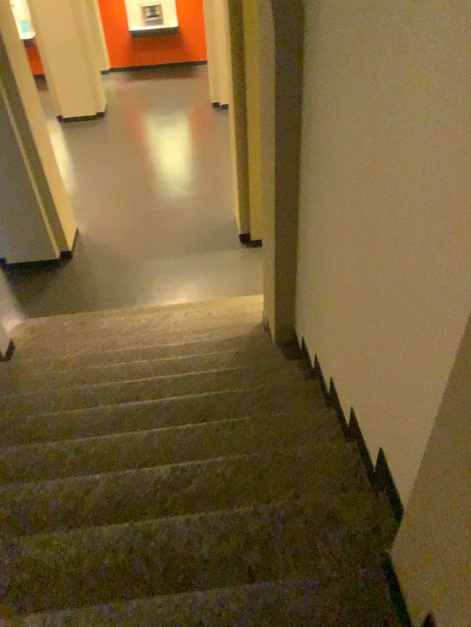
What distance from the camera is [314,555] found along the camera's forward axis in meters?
1.54

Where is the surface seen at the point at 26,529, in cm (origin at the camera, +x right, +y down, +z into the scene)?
(-72, 77, 180)

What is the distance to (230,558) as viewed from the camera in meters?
1.55

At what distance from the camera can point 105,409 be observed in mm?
2705

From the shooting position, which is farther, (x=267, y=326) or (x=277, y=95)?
(x=267, y=326)

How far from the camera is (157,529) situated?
1.67 m

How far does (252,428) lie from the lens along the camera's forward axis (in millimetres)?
2316

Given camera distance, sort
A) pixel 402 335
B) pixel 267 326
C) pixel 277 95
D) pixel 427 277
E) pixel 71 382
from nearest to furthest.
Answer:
1. pixel 427 277
2. pixel 402 335
3. pixel 277 95
4. pixel 71 382
5. pixel 267 326

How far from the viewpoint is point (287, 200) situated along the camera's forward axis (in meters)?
2.69

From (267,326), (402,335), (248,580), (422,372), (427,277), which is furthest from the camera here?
(267,326)

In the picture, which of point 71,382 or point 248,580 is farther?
point 71,382

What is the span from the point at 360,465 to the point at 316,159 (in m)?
1.22

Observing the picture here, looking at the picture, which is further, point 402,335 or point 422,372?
point 402,335

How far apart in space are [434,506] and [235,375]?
2.05 meters

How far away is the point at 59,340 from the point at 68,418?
161cm

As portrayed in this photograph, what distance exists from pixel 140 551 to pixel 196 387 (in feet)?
4.36

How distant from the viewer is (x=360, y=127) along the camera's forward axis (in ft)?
5.03

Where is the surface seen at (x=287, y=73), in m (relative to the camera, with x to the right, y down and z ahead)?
(0.23, -1.02, 2.26)

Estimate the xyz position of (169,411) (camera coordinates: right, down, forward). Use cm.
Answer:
(-33, 53, 261)

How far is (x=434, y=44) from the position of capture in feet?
3.40

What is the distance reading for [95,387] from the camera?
302 cm

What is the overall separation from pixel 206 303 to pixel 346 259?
3066 mm

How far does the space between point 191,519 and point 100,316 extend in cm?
336
